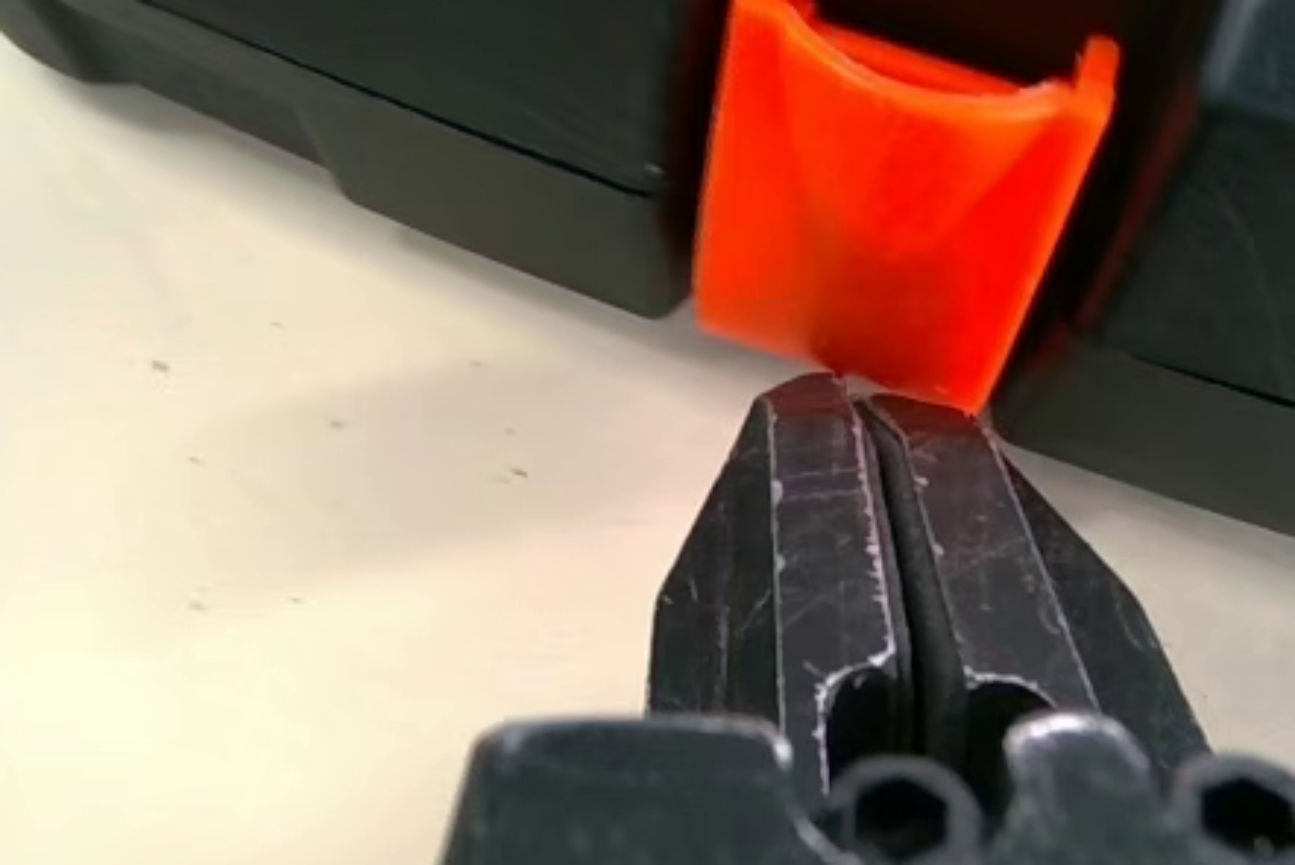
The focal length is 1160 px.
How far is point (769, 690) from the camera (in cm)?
6.0
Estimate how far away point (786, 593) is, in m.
0.065
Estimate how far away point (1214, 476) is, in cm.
11.0
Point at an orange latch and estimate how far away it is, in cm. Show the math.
Location: (889, 206)
Opposite edges: (710, 124), (1063, 233)
Apparent size = √((1063 − 710)² + (233 − 124)²) = 369 px
Actual size ≈ 2.7 cm
Distance = focal length × actual size ÷ apparent size = 1160 × 2.7 ÷ 369 = 8.5 cm
